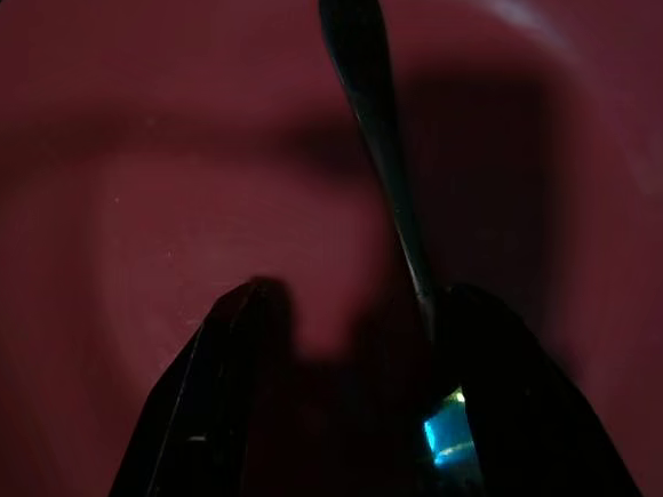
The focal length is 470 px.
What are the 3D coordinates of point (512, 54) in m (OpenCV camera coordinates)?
(0.046, -0.050, 0.119)

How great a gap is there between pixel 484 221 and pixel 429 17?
0.053 m

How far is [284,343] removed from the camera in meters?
0.113

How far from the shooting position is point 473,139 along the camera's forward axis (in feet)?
0.381

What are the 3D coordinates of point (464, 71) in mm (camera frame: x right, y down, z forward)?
(33, -45, 118)

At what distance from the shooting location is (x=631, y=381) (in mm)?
106

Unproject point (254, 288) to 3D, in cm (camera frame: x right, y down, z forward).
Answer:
(-1.8, 0.9, 10.6)

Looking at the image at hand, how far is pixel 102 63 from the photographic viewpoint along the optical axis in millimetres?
102

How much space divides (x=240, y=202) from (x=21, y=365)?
6.1cm

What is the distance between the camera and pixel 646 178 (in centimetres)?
11.4

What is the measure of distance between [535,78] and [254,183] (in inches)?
3.01

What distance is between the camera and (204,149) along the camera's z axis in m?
0.112

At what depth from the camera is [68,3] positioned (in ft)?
0.320

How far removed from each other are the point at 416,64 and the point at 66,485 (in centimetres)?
12.5

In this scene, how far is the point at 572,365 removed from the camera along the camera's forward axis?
0.111 m

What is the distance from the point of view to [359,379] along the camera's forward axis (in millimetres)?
111

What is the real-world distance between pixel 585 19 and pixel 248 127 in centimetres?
8.7

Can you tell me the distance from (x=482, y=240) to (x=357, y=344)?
0.039 meters
